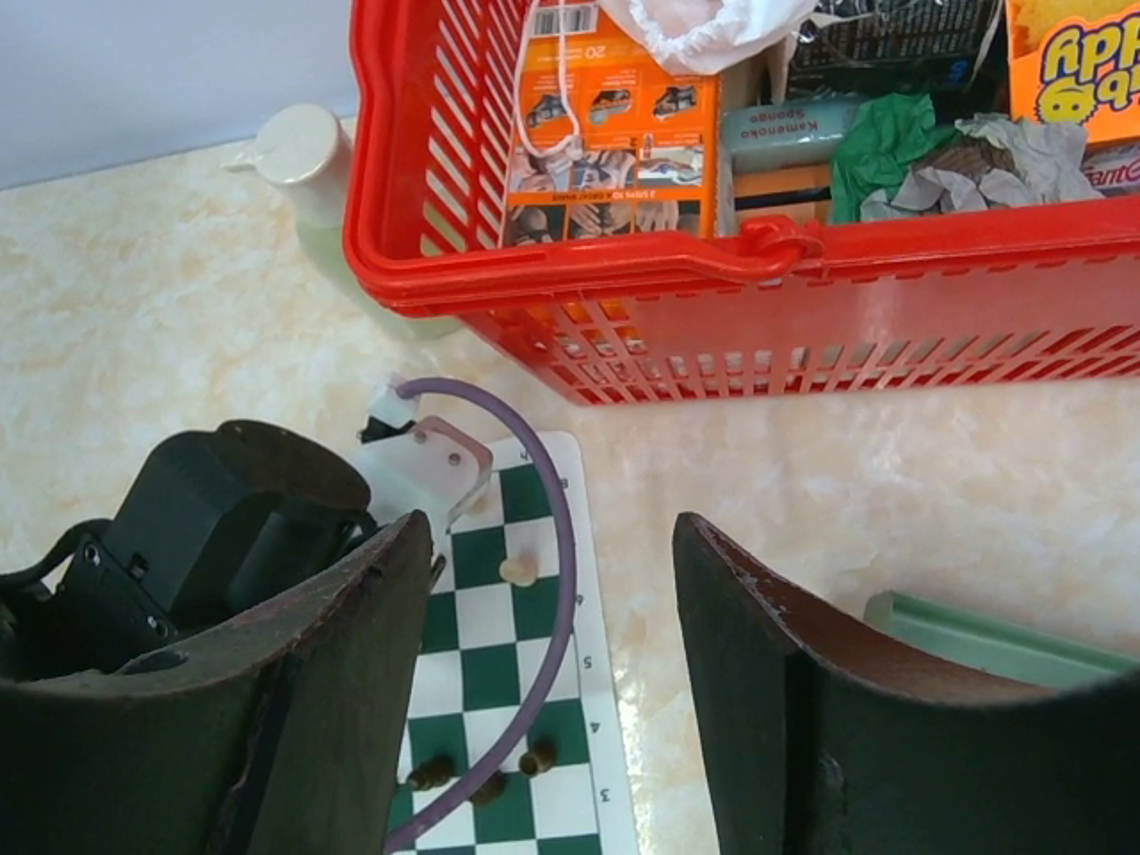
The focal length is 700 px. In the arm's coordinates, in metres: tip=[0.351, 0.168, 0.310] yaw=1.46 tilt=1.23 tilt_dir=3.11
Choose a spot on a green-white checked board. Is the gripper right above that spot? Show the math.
Green-white checked board: pixel (488, 624)
Spot straight below the gripper: (670, 627)
Offset right in the picture ~ -0.114 m
Offset up in the picture ~ 0.003 m
Picture right, in the arm's axes = (cos(yaw), sin(yaw)) = (cos(1.46), sin(1.46)) = (0.111, 0.994)
Picture up, in the arm's axes = (-sin(yaw), cos(yaw)) = (-0.994, 0.111)
Move = offset right * picture right + offset up * picture up = -0.114 * (0.111, 0.994) + 0.003 * (-0.994, 0.111) = (-0.016, -0.113) m
Goal = tip + move = (0.351, 0.168) + (-0.016, -0.113) = (0.335, 0.055) m
Length of the move = sqrt((-0.016)**2 + (-0.113)**2) = 0.114 m
Lined up (within 0.02 m)? 0.114 >= 0.02, so no
